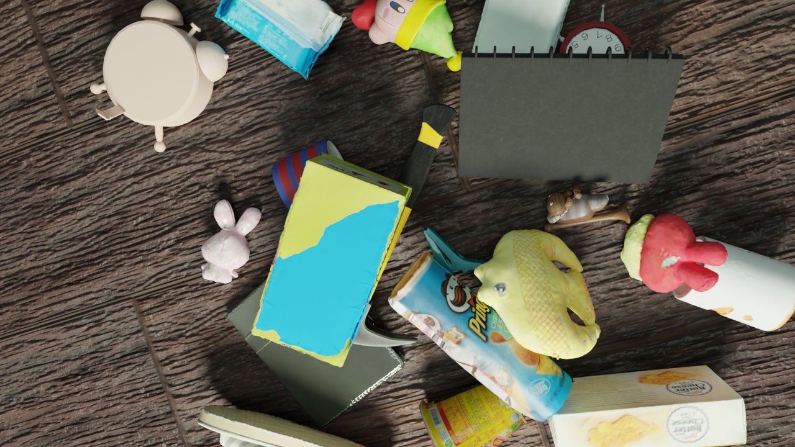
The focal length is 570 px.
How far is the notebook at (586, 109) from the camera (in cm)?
65.7
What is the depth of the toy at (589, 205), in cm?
69.7
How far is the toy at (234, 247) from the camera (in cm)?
76.4
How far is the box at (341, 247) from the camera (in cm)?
66.2
